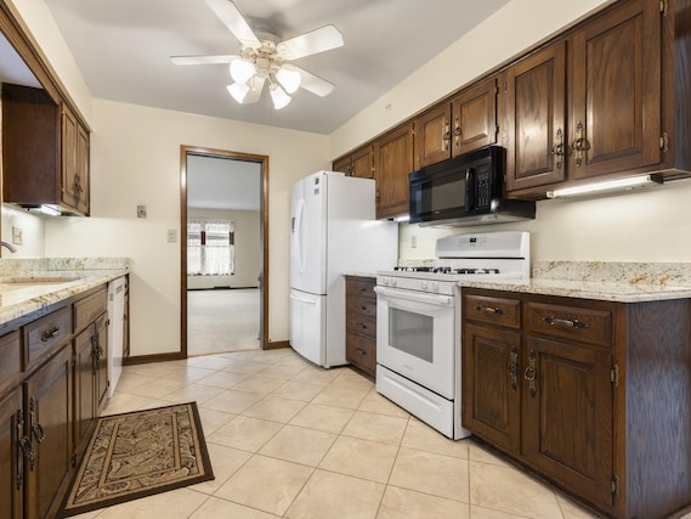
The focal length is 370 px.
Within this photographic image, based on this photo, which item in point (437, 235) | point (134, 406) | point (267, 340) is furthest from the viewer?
point (267, 340)

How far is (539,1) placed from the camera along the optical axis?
1.90 metres

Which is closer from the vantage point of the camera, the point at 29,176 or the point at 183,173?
the point at 29,176

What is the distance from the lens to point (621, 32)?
1.63 metres

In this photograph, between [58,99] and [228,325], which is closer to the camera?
[58,99]

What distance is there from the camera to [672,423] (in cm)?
149

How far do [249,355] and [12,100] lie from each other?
8.79 ft

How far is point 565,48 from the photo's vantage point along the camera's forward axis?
1.85m

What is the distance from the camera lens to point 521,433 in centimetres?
171

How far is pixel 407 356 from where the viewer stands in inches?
93.8

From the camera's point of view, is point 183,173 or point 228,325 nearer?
point 183,173

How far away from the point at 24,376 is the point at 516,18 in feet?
8.71

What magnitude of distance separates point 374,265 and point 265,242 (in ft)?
4.02

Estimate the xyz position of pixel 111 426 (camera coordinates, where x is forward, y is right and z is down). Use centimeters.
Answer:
(210, -137, 97)

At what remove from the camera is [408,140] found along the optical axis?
3.00 m

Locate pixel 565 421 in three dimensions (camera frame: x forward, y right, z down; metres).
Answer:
(1.53, 0.88, 0.65)

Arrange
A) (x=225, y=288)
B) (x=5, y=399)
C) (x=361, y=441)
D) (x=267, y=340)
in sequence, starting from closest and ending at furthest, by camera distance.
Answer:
(x=5, y=399), (x=361, y=441), (x=267, y=340), (x=225, y=288)

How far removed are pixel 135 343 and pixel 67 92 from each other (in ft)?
6.98

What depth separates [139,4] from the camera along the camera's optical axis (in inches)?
79.5

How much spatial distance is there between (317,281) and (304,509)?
1.98 metres

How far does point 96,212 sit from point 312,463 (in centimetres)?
291

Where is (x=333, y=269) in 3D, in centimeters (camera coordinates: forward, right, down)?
(328, -11, 9)

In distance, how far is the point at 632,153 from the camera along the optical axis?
5.24ft
